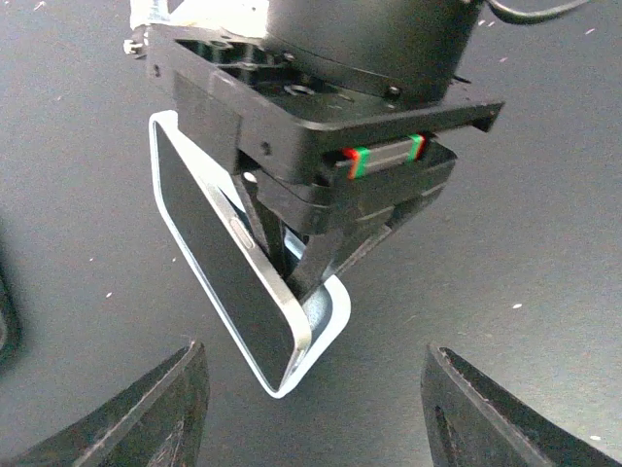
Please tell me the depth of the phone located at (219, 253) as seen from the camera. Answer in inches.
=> 7.1 in
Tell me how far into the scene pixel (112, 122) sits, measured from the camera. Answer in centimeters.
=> 30.7 cm
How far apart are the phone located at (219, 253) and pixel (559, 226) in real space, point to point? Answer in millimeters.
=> 176 mm
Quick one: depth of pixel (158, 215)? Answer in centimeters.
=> 25.8 cm
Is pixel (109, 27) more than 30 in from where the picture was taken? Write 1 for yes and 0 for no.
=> 0
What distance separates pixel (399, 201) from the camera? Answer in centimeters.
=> 10.0 cm
